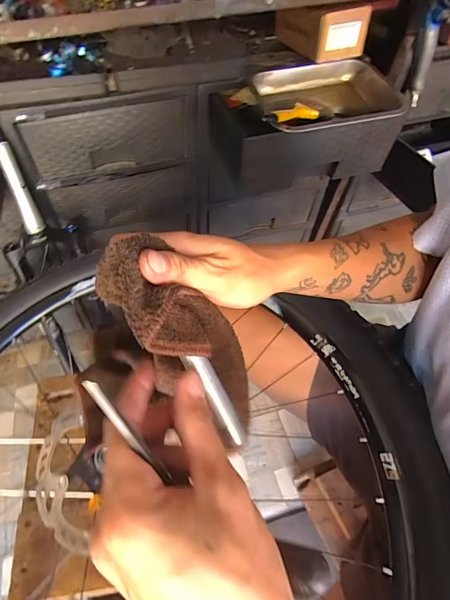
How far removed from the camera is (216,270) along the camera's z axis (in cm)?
24.2

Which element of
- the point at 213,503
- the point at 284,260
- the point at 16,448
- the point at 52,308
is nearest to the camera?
the point at 213,503

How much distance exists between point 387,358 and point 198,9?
1.846 feet

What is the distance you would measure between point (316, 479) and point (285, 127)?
81.9 cm

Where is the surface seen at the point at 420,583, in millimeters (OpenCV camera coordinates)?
(163, 238, 355)

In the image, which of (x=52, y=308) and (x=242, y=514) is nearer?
(x=242, y=514)

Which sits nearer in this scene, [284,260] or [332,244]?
[284,260]

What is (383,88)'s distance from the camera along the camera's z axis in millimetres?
678

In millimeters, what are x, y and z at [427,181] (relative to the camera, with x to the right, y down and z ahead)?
(449, -276, 806)

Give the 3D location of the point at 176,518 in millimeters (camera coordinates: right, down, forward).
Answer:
(-24, 98, 170)

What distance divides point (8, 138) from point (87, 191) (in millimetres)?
185

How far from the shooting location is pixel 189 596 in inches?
6.31

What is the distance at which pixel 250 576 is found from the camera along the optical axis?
16.8 centimetres

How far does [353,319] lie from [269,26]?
0.683 metres

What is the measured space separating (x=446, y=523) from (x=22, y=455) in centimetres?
98.8

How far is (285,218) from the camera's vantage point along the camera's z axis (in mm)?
1009

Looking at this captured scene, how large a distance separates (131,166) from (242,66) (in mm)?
292

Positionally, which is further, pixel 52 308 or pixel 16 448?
pixel 16 448

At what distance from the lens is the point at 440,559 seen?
361mm

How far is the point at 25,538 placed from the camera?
1.687ft

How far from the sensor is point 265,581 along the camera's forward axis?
17.2 cm

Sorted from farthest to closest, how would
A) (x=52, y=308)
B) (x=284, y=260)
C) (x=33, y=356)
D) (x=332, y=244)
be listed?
1. (x=33, y=356)
2. (x=52, y=308)
3. (x=332, y=244)
4. (x=284, y=260)

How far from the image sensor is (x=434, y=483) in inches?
15.33
